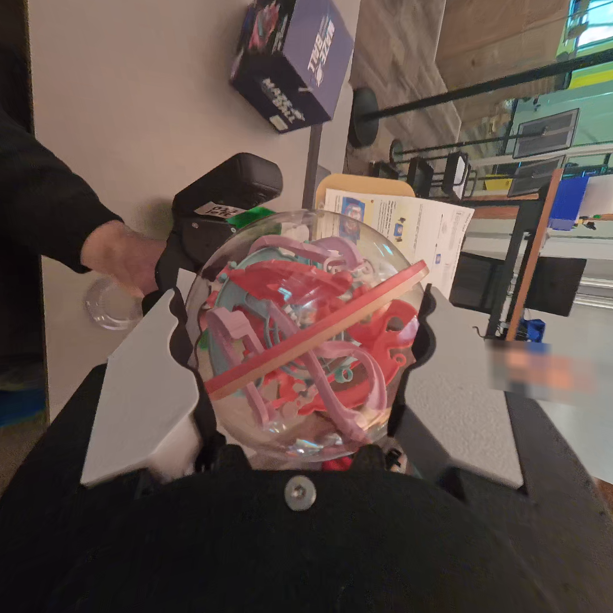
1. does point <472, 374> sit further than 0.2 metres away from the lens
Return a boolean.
False
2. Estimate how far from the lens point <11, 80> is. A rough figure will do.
0.39 metres
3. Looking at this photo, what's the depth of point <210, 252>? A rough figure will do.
0.24 metres
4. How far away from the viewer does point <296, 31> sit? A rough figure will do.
0.47 metres
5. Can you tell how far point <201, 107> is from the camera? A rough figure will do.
0.54 metres
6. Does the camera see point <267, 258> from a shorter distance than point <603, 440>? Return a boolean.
True
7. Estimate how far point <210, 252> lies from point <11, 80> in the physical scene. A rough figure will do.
0.48 metres
